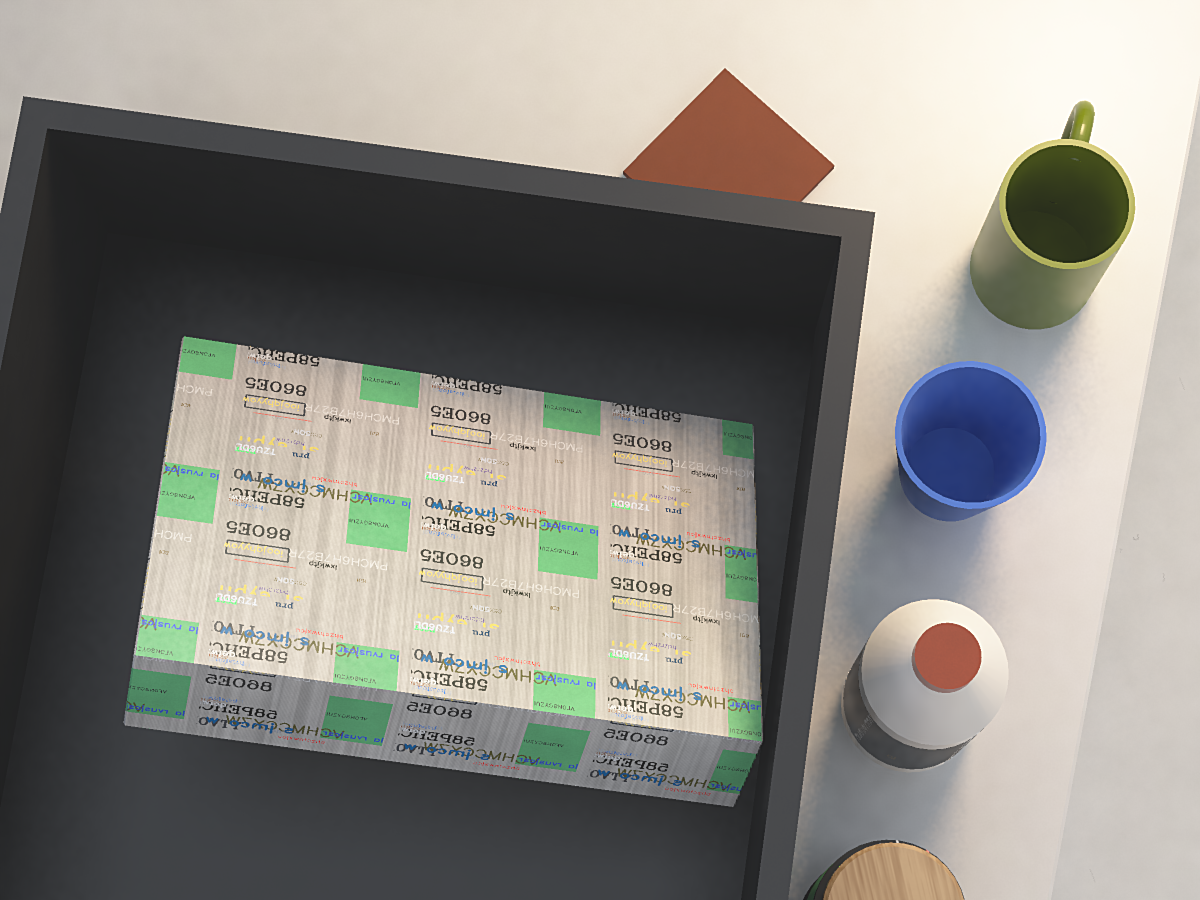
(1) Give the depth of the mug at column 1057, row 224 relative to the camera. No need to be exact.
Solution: About 1.5 meters
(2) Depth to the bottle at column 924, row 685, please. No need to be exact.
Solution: About 1.3 meters
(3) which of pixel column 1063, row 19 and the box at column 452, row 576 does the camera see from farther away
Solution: Pixel column 1063, row 19
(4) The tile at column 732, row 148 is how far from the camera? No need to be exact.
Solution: About 1.5 meters
